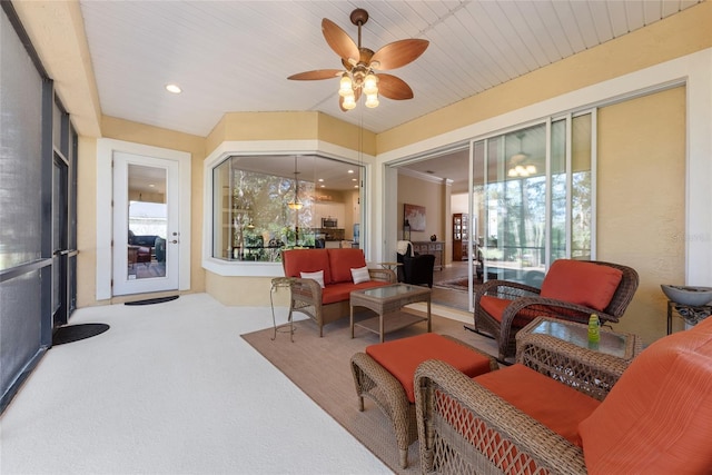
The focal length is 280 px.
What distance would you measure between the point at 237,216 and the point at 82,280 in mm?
2276

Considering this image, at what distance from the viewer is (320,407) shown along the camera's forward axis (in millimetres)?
1771

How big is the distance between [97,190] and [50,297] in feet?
6.91

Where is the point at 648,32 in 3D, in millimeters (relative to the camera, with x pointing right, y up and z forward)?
(2488, 1744, 2365)

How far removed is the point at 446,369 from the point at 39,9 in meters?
3.17

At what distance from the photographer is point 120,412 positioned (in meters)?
1.70

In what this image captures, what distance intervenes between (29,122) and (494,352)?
4.38 metres

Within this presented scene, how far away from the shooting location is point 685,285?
87.0 inches

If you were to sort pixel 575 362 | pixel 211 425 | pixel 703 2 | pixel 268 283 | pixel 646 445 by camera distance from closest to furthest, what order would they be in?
pixel 646 445
pixel 575 362
pixel 211 425
pixel 703 2
pixel 268 283

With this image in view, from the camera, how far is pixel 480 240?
13.1 ft

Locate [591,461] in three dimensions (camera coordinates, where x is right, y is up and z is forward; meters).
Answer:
(0.56, -0.54, 0.66)

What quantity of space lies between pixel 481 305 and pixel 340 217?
124 inches

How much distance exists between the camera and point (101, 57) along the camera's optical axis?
9.18ft

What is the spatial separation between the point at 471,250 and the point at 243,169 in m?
3.68

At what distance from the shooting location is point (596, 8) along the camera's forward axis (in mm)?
2213

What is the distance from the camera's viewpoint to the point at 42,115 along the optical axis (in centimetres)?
247

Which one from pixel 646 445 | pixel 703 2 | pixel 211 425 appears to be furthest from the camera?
pixel 703 2

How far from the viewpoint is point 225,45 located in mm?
2629

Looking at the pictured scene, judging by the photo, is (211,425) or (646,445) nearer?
(646,445)

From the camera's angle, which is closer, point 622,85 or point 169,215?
point 622,85

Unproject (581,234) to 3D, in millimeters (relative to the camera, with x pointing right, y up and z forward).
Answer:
(2281, 34, 2811)

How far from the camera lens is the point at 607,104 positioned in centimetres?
264

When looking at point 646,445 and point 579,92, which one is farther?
point 579,92
